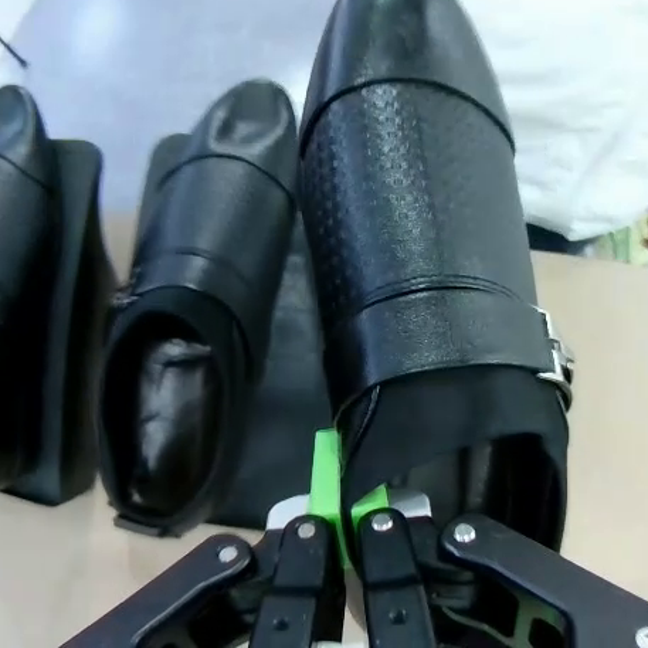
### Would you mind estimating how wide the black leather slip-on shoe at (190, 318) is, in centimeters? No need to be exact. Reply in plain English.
That'd be about 8 centimetres.

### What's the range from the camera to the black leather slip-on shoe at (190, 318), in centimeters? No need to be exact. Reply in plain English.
The camera is 22 centimetres from the black leather slip-on shoe at (190, 318).

